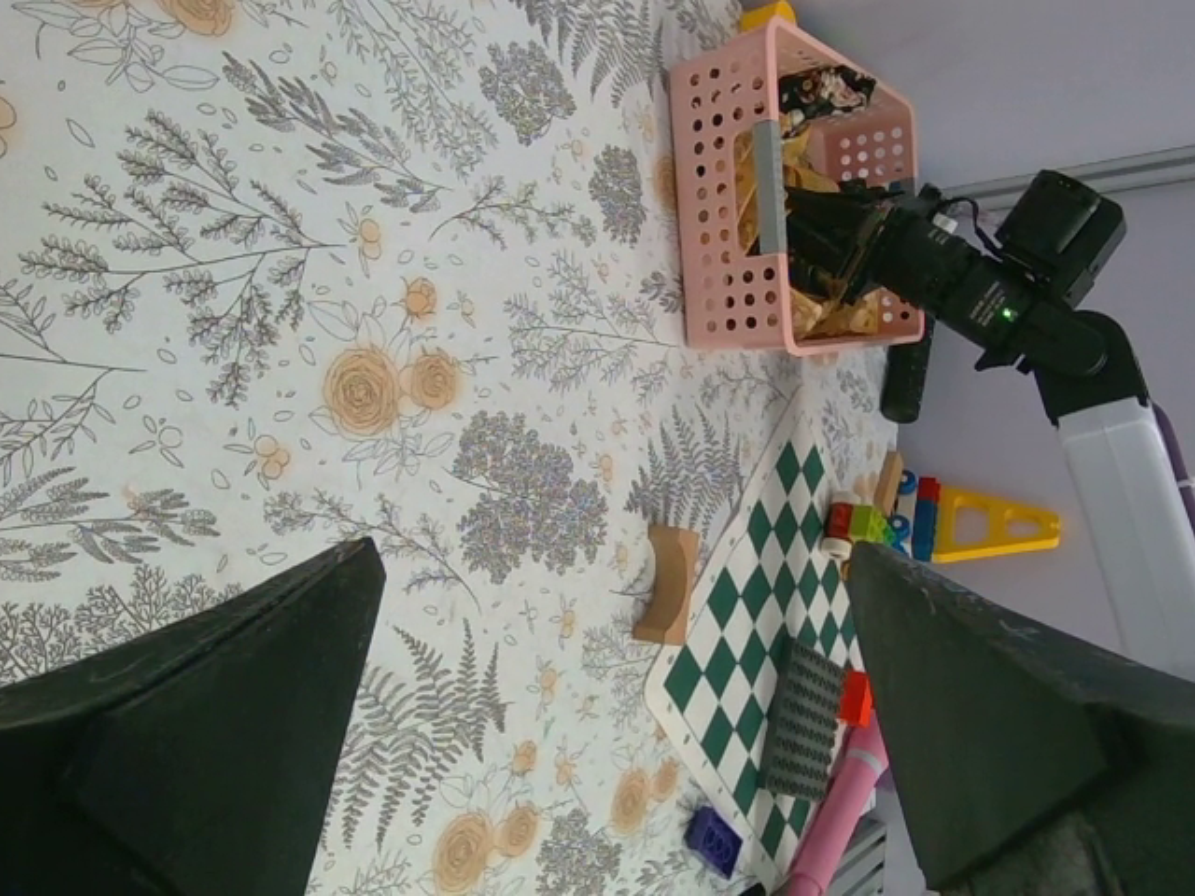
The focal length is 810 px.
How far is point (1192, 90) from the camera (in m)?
0.708
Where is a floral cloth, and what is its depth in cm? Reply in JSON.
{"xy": [267, 232], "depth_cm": 31.8}
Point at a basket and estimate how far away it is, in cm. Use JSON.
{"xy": [723, 83], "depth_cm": 51.8}
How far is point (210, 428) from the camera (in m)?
0.302
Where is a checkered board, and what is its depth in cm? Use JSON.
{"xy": [766, 592], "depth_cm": 66.8}
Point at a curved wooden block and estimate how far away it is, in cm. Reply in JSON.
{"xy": [663, 626], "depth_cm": 52.1}
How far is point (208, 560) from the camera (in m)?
0.301
